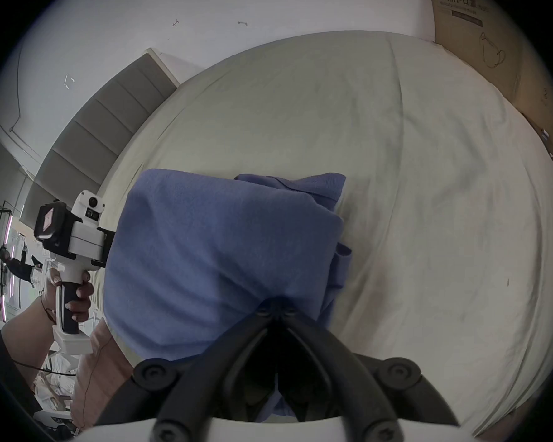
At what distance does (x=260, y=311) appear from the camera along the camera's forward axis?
0.086 metres

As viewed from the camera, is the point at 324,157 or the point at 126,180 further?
the point at 126,180

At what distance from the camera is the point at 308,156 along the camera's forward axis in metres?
0.151

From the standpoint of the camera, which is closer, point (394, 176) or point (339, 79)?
point (394, 176)

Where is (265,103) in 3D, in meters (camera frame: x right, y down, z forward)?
(-0.015, -0.171, 0.221)

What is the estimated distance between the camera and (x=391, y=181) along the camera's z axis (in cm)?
11.6

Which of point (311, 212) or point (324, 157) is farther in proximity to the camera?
point (324, 157)

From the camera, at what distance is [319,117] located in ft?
0.560

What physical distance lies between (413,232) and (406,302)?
0.154ft

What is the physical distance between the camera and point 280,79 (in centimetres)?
25.3

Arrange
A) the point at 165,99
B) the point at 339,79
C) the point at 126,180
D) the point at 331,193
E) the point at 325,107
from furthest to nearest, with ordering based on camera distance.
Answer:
the point at 165,99 → the point at 126,180 → the point at 339,79 → the point at 325,107 → the point at 331,193

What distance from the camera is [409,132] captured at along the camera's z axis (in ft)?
0.415

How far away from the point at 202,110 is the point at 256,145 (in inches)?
9.36

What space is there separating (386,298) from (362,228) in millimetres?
50

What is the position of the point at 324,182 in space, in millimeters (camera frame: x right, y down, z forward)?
(36, -29, 126)

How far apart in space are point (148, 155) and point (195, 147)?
0.665 feet

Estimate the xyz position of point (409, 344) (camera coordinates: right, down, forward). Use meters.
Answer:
(0.083, 0.075, 0.070)

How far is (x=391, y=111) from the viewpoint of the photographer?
0.144 metres

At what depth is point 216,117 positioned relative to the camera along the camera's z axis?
0.847ft

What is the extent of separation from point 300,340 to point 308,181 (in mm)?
107

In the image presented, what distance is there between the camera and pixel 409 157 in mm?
118

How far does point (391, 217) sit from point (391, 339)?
8.1cm

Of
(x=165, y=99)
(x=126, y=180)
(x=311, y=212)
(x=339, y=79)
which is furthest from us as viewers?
(x=165, y=99)
